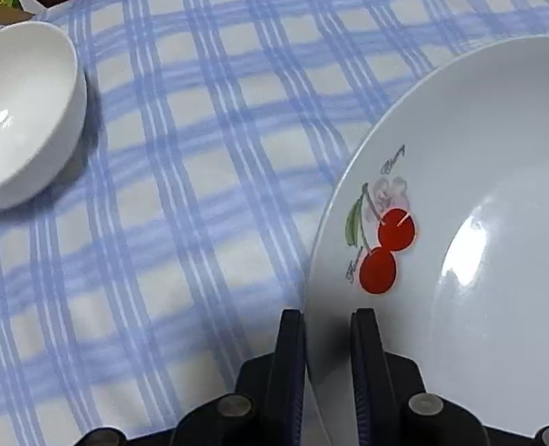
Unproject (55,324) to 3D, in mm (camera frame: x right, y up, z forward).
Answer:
(-134, -61, 233)

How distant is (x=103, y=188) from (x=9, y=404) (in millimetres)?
154

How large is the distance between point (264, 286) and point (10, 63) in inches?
9.55

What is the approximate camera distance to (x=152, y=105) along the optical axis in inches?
11.06

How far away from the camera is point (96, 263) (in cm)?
24.8

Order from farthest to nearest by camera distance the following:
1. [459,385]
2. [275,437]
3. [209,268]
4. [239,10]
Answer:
[239,10] → [209,268] → [459,385] → [275,437]

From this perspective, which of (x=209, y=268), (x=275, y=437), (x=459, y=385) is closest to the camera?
(x=275, y=437)

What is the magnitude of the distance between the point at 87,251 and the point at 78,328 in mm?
48

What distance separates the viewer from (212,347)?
0.232 metres

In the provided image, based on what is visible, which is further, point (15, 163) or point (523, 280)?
point (15, 163)

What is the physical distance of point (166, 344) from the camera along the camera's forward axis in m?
0.233

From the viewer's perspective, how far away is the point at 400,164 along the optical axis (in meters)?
0.133

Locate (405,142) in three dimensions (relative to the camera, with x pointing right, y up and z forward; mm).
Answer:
(41, 26, 131)

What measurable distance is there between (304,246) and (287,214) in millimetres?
21

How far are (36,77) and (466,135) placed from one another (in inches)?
11.27

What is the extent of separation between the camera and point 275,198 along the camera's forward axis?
25.6 cm

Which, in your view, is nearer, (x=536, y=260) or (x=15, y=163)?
(x=536, y=260)

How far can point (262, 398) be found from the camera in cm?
8.2

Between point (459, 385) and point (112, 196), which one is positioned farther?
point (112, 196)

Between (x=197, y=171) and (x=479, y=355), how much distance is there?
7.52 inches

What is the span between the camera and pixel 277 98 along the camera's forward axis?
11.14 inches

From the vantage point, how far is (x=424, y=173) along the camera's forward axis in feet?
0.445

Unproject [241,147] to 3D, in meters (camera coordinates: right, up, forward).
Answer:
(-0.021, 0.047, 0.265)
